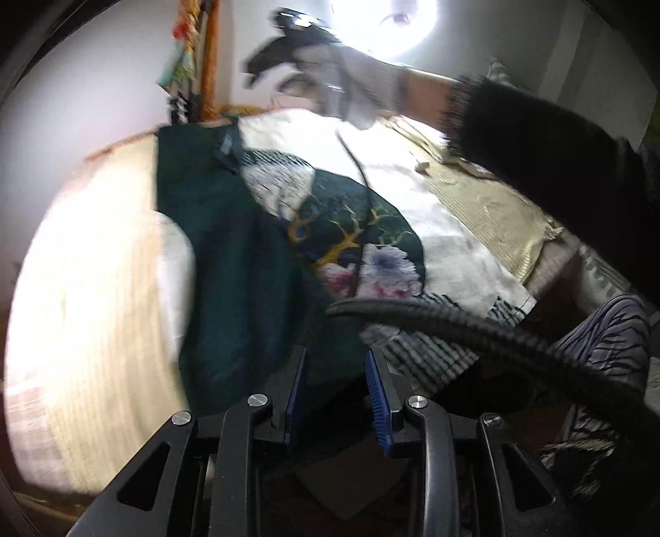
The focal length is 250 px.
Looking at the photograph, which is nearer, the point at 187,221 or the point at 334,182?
the point at 187,221

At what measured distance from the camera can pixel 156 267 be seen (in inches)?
7.05

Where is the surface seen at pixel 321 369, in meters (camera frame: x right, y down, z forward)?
(-0.007, 0.055, 0.160)

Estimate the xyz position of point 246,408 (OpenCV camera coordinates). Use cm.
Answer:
(-2.7, 3.9, 7.0)

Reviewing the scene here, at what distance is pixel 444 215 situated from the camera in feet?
0.987

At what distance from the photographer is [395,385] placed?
0.085m

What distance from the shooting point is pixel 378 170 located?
342mm

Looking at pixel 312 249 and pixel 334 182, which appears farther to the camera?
pixel 334 182

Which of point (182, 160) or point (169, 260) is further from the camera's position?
point (182, 160)

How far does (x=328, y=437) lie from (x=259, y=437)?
0.303 ft

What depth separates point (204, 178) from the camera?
26.5 cm

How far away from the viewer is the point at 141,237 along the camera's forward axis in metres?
0.196

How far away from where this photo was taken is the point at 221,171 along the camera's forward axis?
27.9 centimetres

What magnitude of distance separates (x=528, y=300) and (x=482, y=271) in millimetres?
70

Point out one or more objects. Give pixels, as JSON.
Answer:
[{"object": "cream woven bed mat", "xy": [91, 289]}]

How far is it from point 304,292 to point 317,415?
0.301ft

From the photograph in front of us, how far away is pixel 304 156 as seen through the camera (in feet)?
1.081

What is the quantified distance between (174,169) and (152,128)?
30.0 centimetres
